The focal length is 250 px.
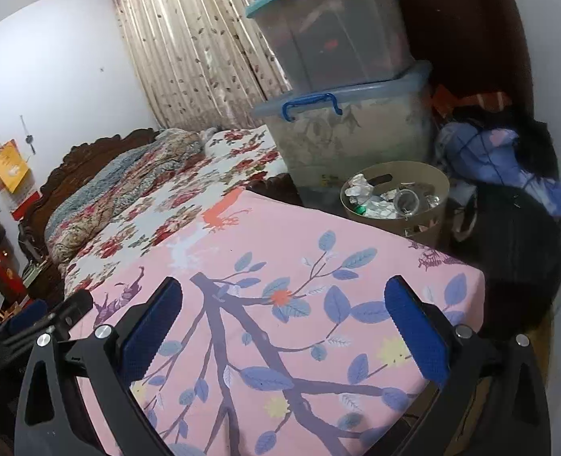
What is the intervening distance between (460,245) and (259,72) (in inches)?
54.16

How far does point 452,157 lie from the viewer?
2.010 feet

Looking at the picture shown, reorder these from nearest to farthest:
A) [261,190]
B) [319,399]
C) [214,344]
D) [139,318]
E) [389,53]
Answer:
[139,318] < [319,399] < [214,344] < [389,53] < [261,190]

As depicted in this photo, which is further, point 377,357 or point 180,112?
point 180,112

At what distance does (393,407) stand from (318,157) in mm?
607

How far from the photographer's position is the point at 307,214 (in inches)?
17.09

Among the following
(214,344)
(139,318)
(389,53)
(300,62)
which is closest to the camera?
(139,318)

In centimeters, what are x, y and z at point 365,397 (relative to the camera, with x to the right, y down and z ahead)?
(7.3, 14.9, 16.9)

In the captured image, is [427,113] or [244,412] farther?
[427,113]

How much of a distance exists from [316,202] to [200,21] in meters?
1.530

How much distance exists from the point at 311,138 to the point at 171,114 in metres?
2.022

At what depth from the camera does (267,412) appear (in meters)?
0.185

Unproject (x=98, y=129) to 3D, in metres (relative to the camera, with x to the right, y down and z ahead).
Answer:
(-1.832, -0.952, 1.828)

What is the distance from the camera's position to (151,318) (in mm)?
84

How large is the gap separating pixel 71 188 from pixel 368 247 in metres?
2.501

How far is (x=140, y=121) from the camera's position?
2155 mm

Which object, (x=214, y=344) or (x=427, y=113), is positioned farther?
(x=427, y=113)

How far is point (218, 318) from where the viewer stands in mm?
306

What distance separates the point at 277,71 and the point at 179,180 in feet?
2.824

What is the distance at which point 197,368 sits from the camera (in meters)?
0.246

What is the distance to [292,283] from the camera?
0.318 metres

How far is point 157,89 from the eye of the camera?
6.349 ft

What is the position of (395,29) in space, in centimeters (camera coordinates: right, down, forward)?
(31.0, -52.5, 45.0)
